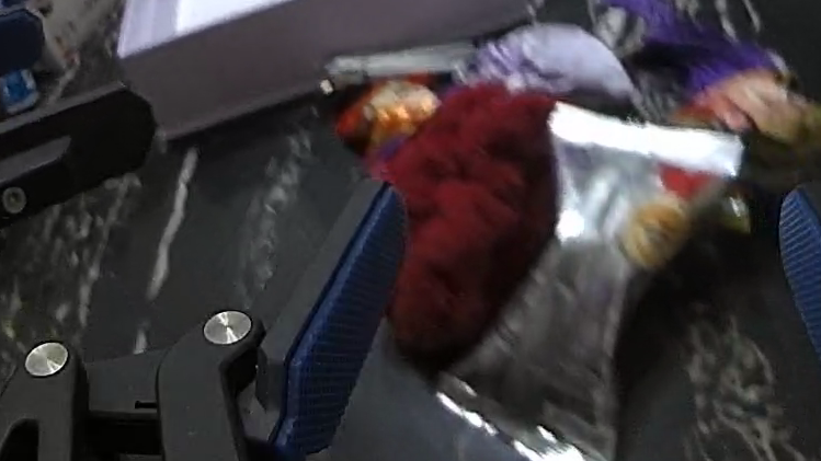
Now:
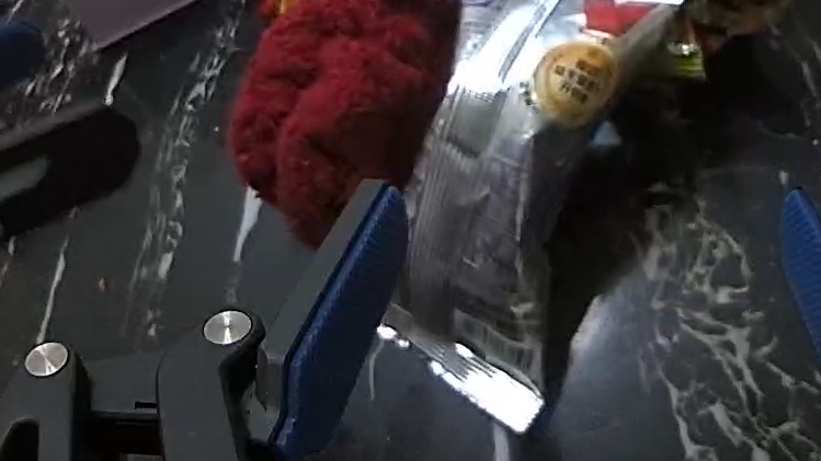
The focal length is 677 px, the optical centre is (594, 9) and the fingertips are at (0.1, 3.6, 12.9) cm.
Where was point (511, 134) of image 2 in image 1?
[606, 274]
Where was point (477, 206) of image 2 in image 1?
[574, 326]
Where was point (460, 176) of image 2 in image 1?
[565, 305]
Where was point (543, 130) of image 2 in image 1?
[634, 274]
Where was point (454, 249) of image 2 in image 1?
[553, 358]
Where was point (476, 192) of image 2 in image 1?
[575, 316]
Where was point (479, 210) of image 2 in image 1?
[575, 329]
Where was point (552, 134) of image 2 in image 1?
[640, 277]
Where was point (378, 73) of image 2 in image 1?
[487, 215]
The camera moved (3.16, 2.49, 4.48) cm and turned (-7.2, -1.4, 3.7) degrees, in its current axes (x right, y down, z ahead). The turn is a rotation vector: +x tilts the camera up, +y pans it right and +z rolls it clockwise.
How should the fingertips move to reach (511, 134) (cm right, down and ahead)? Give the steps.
Match in image 1: (606, 274)
Lens distortion: small
Without the rotation = (606, 274) rotated by (7.2, 1.4, -3.7) degrees = (636, 179)
Disparity in x = 636 - 511 = 125 px
Pixels from centre = 636 - 594 = 42 px
Depth = (focal length · move right - pixels from centre · move ahead) / disparity = (677 · 3.16 - 42 · 4.48) / 125 = (2139.32 - 188.16) / 125 = 1951.16 / 125 = 15.6 cm
Right of the camera = (x - centre x) · depth / focal length = (511 - 594) · 15.6 / 677 = -1.9 cm
Down from the camera = (y - centre y) · depth / focal length = (134 - 9) · 15.6 / 677 = 2.9 cm
From the fingertips = (right, down, depth) - fingertips = (-1.9, 2.9, 15.6) - (0.1, 3.6, 12.9) = (-2.0, -0.7, 2.7) cm
Would the fingertips close on that exact spot? no
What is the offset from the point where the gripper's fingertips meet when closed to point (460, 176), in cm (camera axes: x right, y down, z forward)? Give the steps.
Match in image 1: (565, 305)
Lens distortion: noticeable, but triangulation still works here
Without the rotation = (565, 305) rotated by (7.2, 1.4, -3.7) degrees = (598, 209)
Disparity in x = 598 - 460 = 138 px
Pixels from centre = 598 - 594 = 4 px
Depth = (focal length · move right - pixels from centre · move ahead) / disparity = (677 · 3.16 - 4 · 4.48) / 138 = (2139.32 - 17.92) / 138 = 2121.4 / 138 = 15.4 cm
Right of the camera ≈ -3.2 cm
Down from the camera ≈ 4.0 cm
From the fingertips = (right, down, depth) - fingertips = (-3.2, 4.0, 15.4) - (0.1, 3.6, 12.9) = (-3.3, 0.4, 2.5) cm
Would the fingertips close on that exact spot? no
